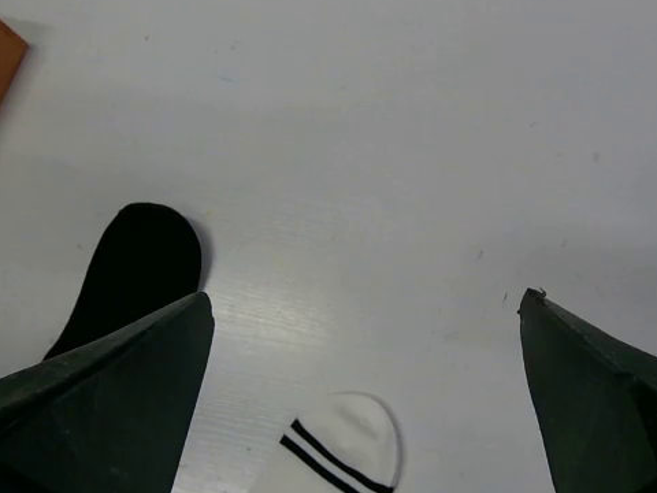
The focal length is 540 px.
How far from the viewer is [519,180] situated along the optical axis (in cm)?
40.0

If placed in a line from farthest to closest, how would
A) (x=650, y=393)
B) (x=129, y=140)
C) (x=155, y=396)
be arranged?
(x=129, y=140) > (x=155, y=396) > (x=650, y=393)

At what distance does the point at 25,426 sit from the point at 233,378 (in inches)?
13.00

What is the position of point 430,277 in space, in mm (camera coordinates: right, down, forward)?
(76, 23, 394)

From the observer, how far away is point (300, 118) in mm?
447

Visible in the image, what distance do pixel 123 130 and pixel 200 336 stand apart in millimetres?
374

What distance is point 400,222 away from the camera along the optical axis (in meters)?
0.41

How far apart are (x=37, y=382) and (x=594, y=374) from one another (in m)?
0.10

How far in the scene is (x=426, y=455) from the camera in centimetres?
36.2

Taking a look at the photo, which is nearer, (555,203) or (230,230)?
(555,203)

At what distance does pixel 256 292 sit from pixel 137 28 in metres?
0.27

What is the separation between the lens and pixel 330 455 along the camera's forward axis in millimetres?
373

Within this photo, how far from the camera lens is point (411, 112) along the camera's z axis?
43.1 centimetres

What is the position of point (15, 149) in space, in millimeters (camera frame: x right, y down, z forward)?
(-268, -83, 487)

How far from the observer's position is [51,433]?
8.5 centimetres

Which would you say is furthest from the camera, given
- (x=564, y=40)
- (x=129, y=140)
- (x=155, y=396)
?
(x=129, y=140)

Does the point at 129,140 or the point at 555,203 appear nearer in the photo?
the point at 555,203

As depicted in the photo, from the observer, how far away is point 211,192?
1.454 feet

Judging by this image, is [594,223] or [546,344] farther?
[594,223]

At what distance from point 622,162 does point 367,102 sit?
0.675ft

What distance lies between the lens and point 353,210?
418mm

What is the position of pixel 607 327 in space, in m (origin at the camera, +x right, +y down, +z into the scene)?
(0.196, 0.058, 0.362)

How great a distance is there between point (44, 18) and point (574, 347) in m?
0.57
